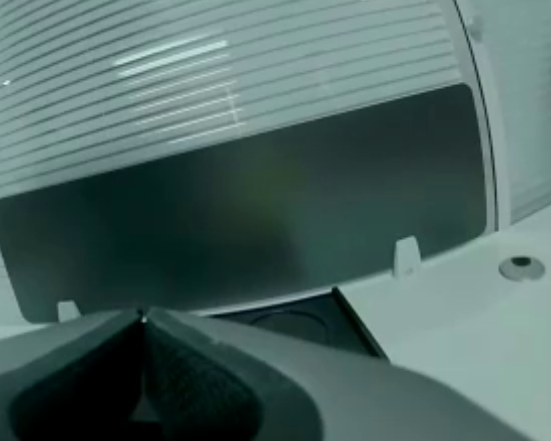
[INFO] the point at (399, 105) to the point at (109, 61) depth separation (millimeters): 70
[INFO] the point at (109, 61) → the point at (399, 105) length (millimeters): 433
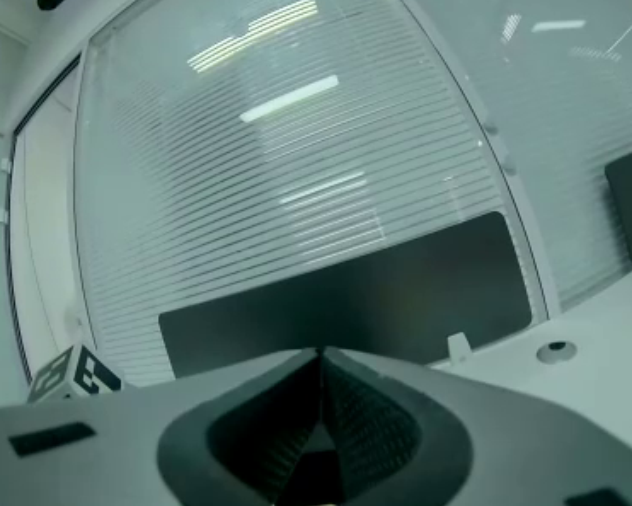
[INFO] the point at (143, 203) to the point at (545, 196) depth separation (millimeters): 221
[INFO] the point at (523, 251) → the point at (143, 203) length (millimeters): 933
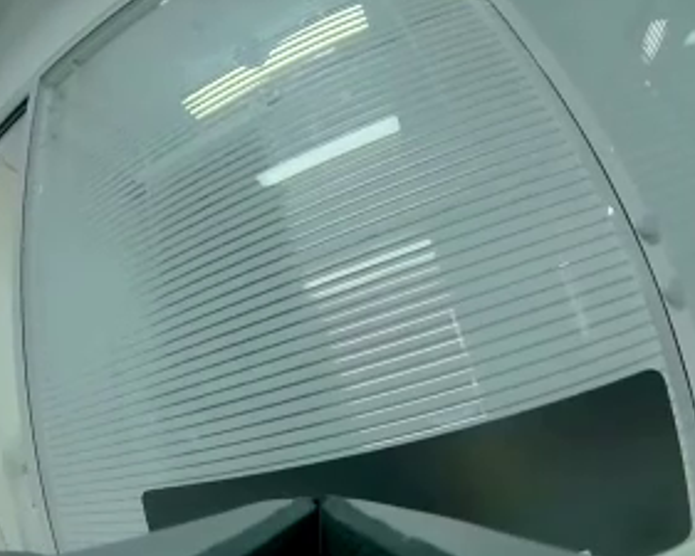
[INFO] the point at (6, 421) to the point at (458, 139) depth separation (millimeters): 423
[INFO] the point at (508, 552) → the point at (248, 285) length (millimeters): 572
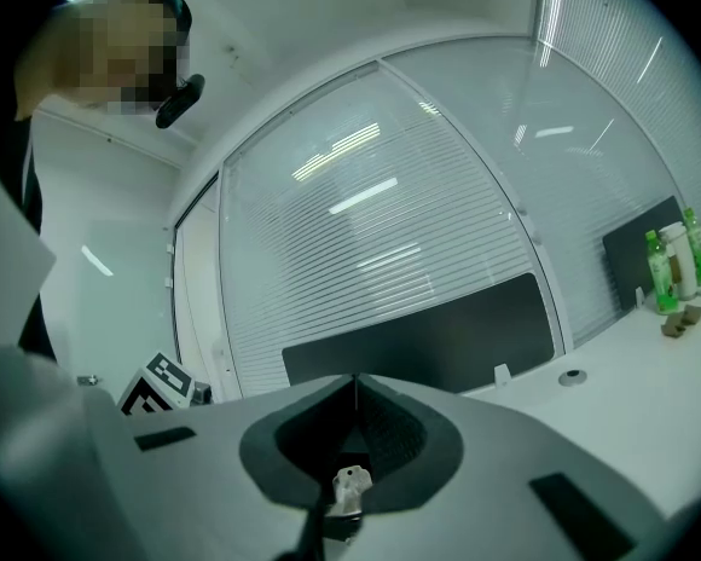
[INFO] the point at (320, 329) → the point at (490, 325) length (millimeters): 493
